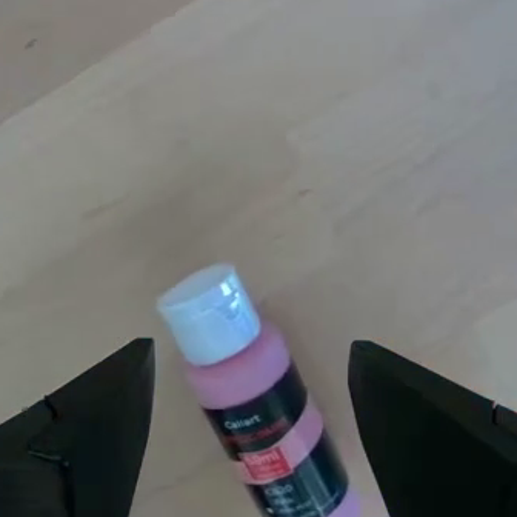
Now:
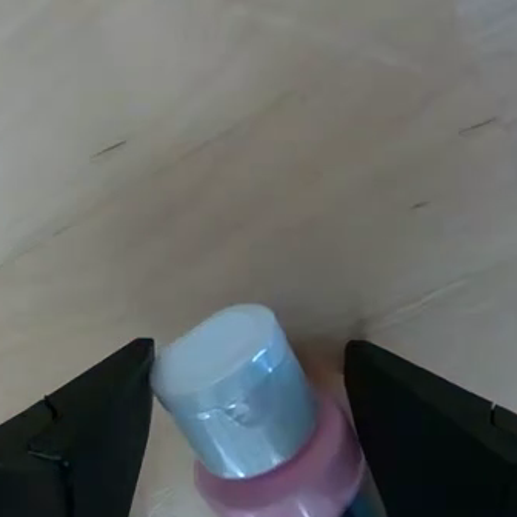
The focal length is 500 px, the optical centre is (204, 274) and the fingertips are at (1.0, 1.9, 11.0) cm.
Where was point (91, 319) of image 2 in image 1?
[83, 330]
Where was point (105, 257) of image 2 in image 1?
[92, 283]
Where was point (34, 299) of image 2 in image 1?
[35, 317]
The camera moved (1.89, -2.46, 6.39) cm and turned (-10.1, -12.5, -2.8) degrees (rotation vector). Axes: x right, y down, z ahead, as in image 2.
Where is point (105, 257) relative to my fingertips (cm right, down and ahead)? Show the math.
Same point in image 1: (92, 283)
Lens distortion: small
Without the rotation = (92, 283) rotated by (10.1, 12.5, 2.8) degrees = (204, 192)
Shift in x = 204 − 105 = 99 px
Pixels from centre = 204 − 204 = 0 px
Depth = (focal length × move right − pixels from centre × move ahead) ÷ shift = (500 × 1.89 − 0 × 6.39) ÷ 99 = (945 − 0) ÷ 99 = 945 ÷ 99 = 9.5 cm
Right of the camera = (x − centre x) × depth ÷ focal length = (105 − 204) × 9.5 ÷ 500 = -1.9 cm
Down from the camera = (y − centre y) × depth ÷ focal length = (257 − 274) × 9.5 ÷ 500 = -0.3 cm
Offset = (right, down, depth) − fingertips = (-1.9, -0.3, 9.5) − (1.0, 1.9, 11.0) = (-2.9, -2.2, -1.5) cm
Would the fingertips close on that exact spot? no
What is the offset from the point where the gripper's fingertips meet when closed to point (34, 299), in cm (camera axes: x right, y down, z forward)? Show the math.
Same point in image 1: (35, 317)
Lens distortion: small
Without the rotation = (35, 317) rotated by (10.1, 12.5, 2.8) degrees = (150, 223)
Shift in x = 150 − 34 = 116 px
Pixels from centre = 150 − 204 = -54 px
Depth = (focal length × move right − pixels from centre × move ahead) ÷ shift = (500 × 1.89 − (-54) × 6.39) ÷ 116 = (945 − (-345.06)) ÷ 116 = 1290.06 ÷ 116 = 11.1 cm
Right of the camera = (x − centre x) × depth ÷ focal length = (34 − 204) × 11.1 ÷ 500 = -3.8 cm
Down from the camera = (y − centre y) × depth ÷ focal length = (299 − 274) × 11.1 ÷ 500 = 0.6 cm
Offset = (right, down, depth) − fingertips = (-3.8, 0.6, 11.1) − (1.0, 1.9, 11.0) = (-4.8, -1.3, 0.1) cm
Would the fingertips close on that exact spot? maybe
